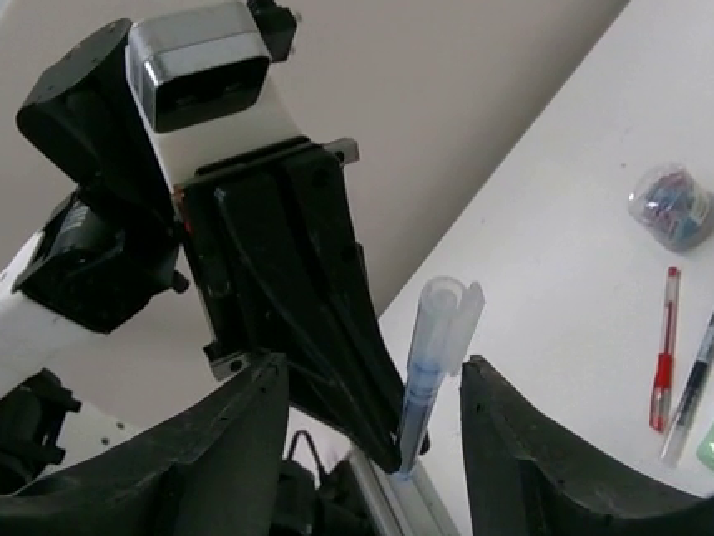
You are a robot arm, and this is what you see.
The blue pen at (429, 364): more than 40 cm from the lens or not?
No
Okay, the point at (223, 223) versus the point at (706, 135): which one's closer to the camera?
point at (223, 223)
When you look at this picture and think about how far things are from the camera, which would you say is nearer, the point at (327, 214) or the point at (450, 22)?
point at (327, 214)
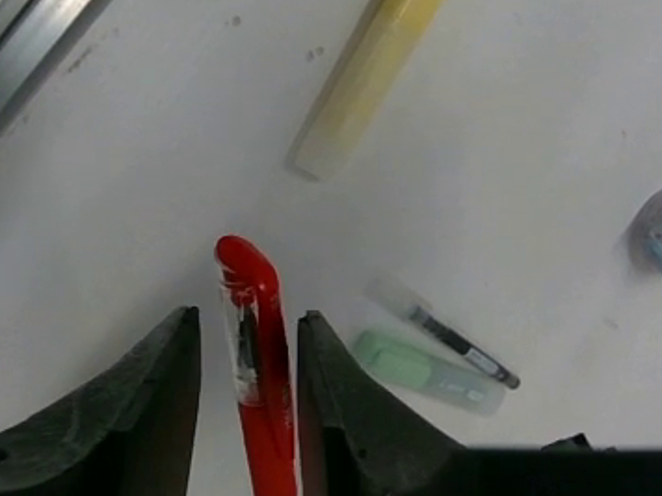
The green highlighter at (426, 372): more than 30 cm from the lens or not?
Yes
Okay, the point at (348, 127) versus the point at (571, 275): which one's closer to the camera?
point at (348, 127)
When you look at this picture and think about how far things are from the camera, which would you say is nearer, the point at (268, 493) or the yellow highlighter at (380, 56)?
point at (268, 493)
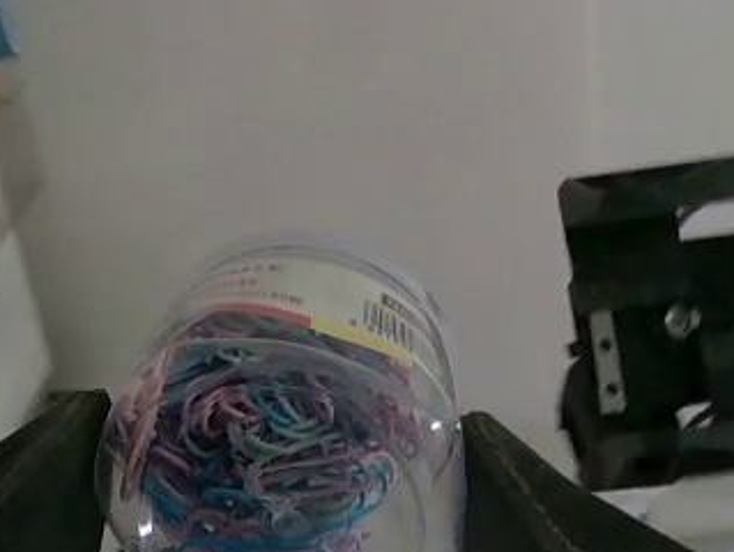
The tub at (281, 495): more than 7.3 cm from the lens or not?
Yes
Okay, the point at (240, 120) versus the point at (231, 509): which one's closer to the camera?
point at (231, 509)
When you look at this picture and think about how far things are from the camera, which would you say is nearer, the point at (707, 520) or the point at (419, 387)?
point at (419, 387)
